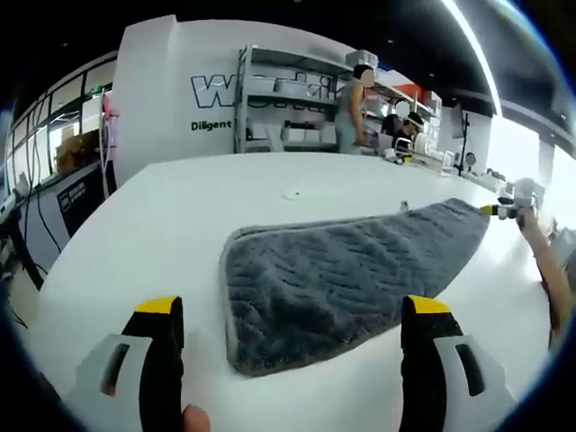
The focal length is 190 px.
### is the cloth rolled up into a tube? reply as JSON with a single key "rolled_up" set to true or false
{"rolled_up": false}

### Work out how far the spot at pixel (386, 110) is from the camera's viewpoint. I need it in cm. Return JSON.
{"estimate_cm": 252}

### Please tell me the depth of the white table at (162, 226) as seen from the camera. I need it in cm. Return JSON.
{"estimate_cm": 25}

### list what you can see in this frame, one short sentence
A grey cloth on a white table, black and white gripper jaws with yellow tips, shelves, wall lettering and a few people in the background.

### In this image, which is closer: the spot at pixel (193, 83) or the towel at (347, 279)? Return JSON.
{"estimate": "towel at (347, 279)"}

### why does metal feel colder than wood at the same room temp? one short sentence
Metal conducts heat away from your skin faster than wood does.

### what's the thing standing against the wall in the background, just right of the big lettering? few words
metal shelving unit

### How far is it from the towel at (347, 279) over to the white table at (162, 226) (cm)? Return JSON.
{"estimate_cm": 27}

